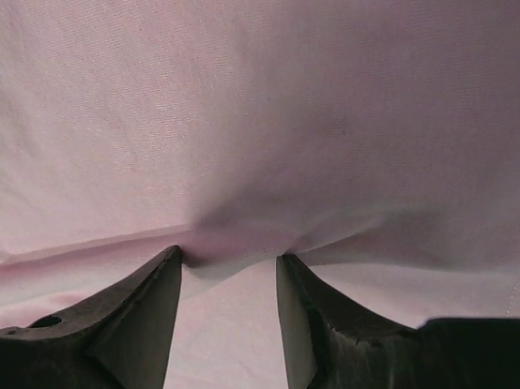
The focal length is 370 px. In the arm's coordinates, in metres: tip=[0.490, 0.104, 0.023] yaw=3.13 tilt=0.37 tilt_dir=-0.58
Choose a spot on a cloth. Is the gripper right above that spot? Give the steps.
Cloth: at (342, 126)
Spot straight below the gripper: (230, 247)
Error right in the image ≈ 0.034 m
Error up in the image ≈ 0.059 m
Image right, in the arm's axes = (cos(yaw), sin(yaw)) = (cos(3.13), sin(3.13)) = (-1.000, 0.012)
Image up, in the arm's axes = (-sin(yaw), cos(yaw)) = (-0.012, -1.000)
Move = error right * image right + error up * image up = 0.034 * (-1.000, 0.012) + 0.059 * (-0.012, -1.000) = (-0.035, -0.059) m
New position = tip + move = (0.490, 0.104) + (-0.035, -0.059) = (0.455, 0.045) m
Length of the move = sqrt((-0.035)^2 + (-0.059)^2) = 0.069 m
Lined up (within 0.02 m)? 0.069 >= 0.02, so no
